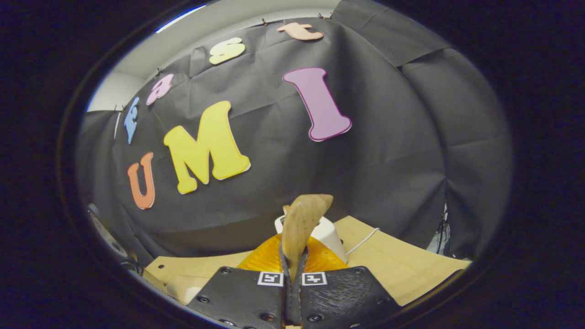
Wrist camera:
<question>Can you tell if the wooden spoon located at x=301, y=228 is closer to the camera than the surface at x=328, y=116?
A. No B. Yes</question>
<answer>B</answer>
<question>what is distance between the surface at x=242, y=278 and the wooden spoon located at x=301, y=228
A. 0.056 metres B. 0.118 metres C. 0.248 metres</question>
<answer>A</answer>
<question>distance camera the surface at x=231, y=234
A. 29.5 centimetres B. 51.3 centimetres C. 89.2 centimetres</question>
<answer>B</answer>
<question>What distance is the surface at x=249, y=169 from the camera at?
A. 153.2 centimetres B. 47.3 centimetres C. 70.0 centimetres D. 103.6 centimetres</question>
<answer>B</answer>
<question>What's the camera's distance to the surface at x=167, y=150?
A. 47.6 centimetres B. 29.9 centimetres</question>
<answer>A</answer>
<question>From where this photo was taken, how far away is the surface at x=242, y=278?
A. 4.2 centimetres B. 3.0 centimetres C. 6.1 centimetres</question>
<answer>C</answer>
